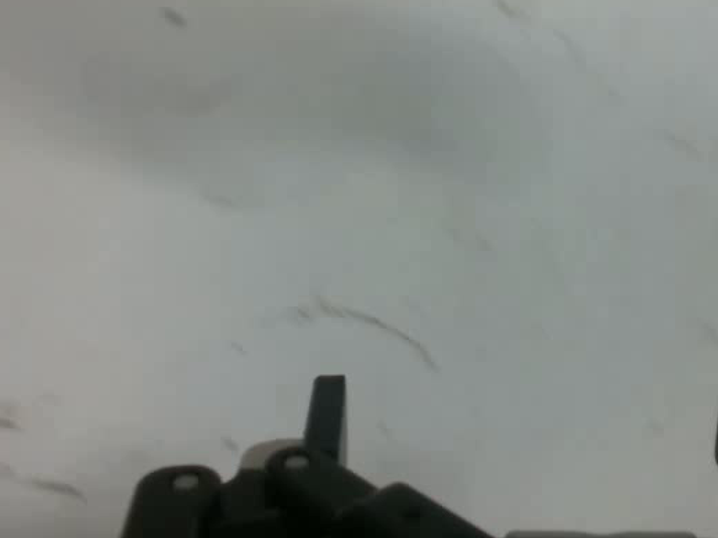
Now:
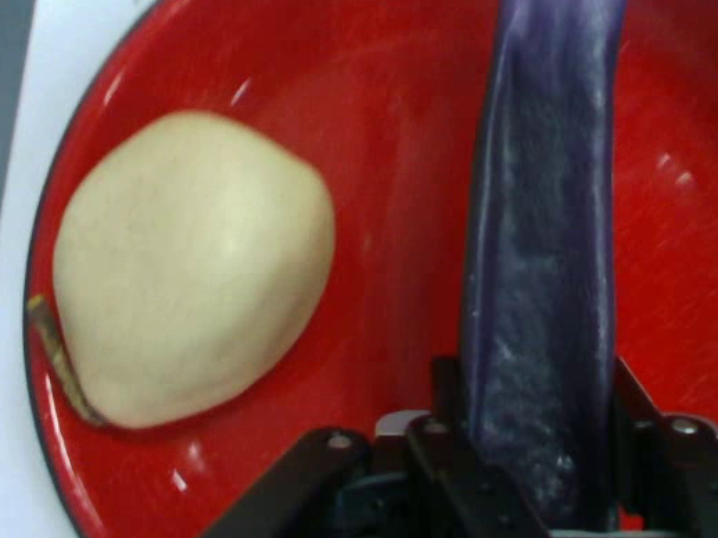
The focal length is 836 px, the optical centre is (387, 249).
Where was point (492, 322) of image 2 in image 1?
out of view
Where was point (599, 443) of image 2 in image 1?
out of view
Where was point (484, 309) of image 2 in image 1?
out of view
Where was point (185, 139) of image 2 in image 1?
out of view
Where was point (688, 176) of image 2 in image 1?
out of view
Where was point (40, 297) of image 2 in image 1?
out of view
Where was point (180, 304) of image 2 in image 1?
out of view
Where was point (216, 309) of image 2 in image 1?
out of view
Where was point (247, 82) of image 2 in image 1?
out of view
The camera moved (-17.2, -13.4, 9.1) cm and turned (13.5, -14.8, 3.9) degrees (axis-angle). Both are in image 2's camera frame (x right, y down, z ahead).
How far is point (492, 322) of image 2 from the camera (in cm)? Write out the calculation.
Match in image 1: out of view, so can't triangulate
Depth by eye ≈ 16.4 cm
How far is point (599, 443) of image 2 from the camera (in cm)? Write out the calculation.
Match in image 1: out of view, so can't triangulate
Depth by eye ≈ 16.0 cm
